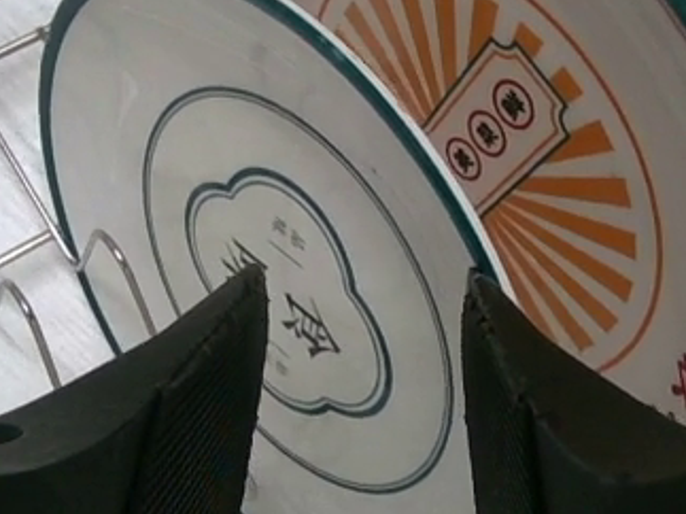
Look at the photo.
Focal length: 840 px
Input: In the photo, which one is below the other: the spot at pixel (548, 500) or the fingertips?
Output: the spot at pixel (548, 500)
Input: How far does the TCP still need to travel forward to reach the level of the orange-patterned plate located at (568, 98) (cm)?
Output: 4.0
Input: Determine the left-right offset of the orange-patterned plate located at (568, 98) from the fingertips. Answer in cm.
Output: right: 4.0
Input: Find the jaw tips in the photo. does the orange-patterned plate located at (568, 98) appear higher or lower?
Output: higher
